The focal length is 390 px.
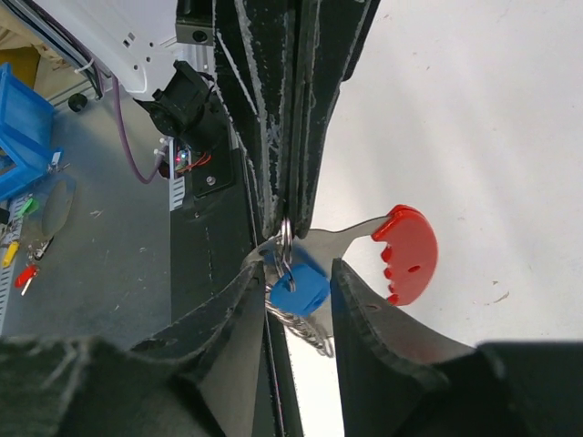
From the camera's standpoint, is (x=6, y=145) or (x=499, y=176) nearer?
(x=499, y=176)

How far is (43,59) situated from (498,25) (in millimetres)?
2968

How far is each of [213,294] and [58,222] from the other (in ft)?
1.243

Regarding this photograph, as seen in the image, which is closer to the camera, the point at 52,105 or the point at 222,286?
the point at 222,286

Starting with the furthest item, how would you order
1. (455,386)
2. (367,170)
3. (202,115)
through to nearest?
(202,115)
(367,170)
(455,386)

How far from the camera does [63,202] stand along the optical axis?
0.727 meters

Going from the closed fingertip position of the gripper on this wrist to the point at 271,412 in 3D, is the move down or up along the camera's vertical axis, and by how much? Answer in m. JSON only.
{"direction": "down", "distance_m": 0.194}

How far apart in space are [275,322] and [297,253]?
0.340m

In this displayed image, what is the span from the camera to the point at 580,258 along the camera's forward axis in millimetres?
369

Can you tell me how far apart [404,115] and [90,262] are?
0.529 metres

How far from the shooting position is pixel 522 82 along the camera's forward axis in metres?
0.468

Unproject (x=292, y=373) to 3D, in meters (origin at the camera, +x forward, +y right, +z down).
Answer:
(0.434, 0.002, 0.173)

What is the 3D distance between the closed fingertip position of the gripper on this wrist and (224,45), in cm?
8.9

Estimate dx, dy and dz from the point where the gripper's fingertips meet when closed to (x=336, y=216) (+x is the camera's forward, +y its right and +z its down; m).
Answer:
(0.342, 0.054, -0.022)

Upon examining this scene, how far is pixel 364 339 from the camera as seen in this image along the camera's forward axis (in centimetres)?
7.8

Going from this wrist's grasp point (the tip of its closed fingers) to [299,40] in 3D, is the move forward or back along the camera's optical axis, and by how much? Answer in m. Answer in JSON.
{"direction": "back", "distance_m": 0.031}

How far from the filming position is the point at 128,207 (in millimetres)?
653

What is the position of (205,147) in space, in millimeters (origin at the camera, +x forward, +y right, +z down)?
(616, -133, -111)

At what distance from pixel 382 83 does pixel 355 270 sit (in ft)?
0.903

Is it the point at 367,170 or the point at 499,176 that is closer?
the point at 499,176

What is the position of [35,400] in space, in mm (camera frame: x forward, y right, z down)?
(31, -20, 14)

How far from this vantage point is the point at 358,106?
1.805 ft

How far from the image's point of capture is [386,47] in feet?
1.886

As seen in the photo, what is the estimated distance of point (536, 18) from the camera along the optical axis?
0.497 meters

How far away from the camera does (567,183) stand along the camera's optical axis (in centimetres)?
40.1

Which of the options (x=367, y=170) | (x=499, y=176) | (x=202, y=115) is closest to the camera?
(x=499, y=176)

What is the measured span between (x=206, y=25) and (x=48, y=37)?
30.27 inches
